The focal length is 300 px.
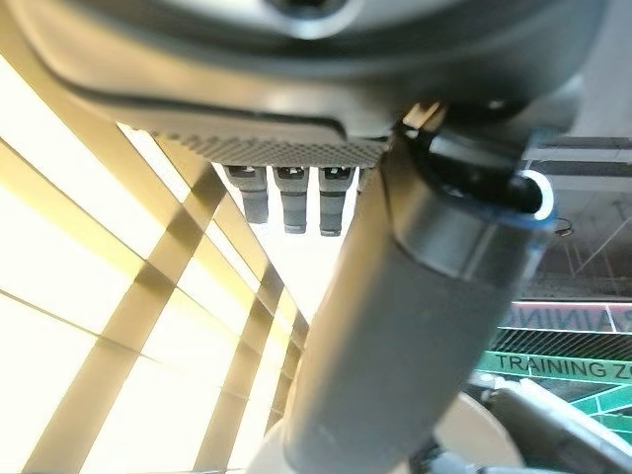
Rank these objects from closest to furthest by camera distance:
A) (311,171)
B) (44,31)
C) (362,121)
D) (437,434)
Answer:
1. (44,31)
2. (362,121)
3. (311,171)
4. (437,434)

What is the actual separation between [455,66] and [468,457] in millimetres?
272

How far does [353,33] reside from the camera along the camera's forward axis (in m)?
0.05

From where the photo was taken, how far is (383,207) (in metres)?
0.06

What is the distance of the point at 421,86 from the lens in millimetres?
55

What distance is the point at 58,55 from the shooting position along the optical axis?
49 millimetres

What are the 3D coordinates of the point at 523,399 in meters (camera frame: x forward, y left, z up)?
(0.221, -0.142, -0.107)

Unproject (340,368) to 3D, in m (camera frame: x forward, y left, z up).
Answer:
(0.080, -0.003, -0.031)

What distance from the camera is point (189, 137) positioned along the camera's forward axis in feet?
0.24

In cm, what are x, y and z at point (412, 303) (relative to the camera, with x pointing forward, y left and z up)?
(6.4, -1.8, -1.1)

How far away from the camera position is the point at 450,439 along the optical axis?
0.765 feet

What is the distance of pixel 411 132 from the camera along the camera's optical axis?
0.202 ft

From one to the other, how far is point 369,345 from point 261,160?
0.187 ft

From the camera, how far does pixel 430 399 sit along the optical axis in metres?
0.08

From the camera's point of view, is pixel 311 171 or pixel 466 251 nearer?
pixel 466 251

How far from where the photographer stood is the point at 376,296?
0.07 meters

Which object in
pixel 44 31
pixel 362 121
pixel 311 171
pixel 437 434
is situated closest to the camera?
pixel 44 31

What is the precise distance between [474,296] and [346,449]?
2.68 inches

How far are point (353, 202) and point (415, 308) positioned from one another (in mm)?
73

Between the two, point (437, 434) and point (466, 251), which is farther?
point (437, 434)

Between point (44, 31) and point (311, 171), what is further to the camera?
point (311, 171)

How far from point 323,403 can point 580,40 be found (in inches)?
3.80

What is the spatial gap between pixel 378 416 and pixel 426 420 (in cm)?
1.3
